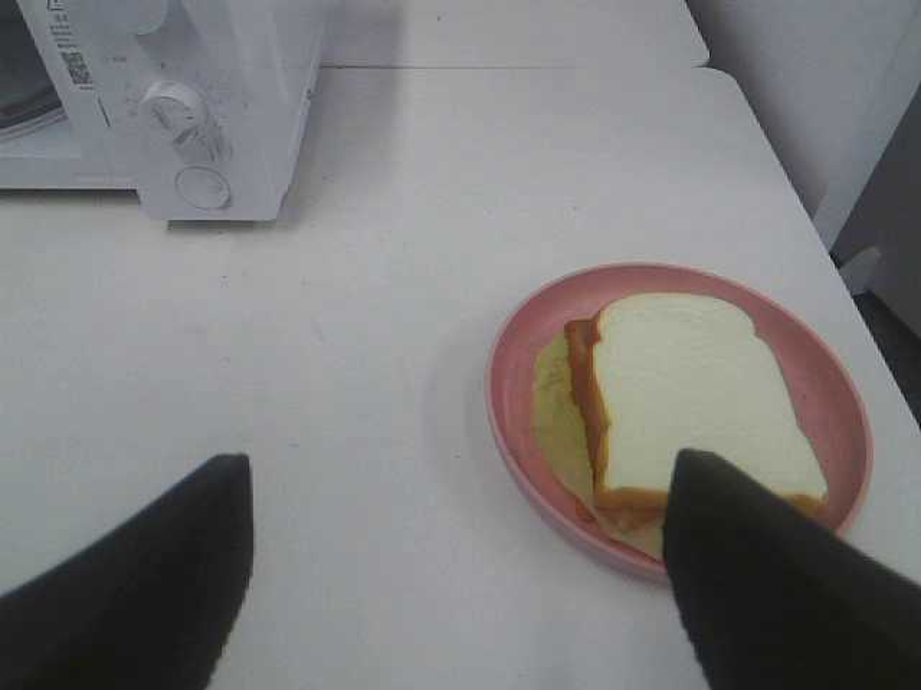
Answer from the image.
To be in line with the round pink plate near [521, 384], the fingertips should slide 42 millimeters to the right.
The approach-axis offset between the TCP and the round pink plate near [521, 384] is 275 millimeters.
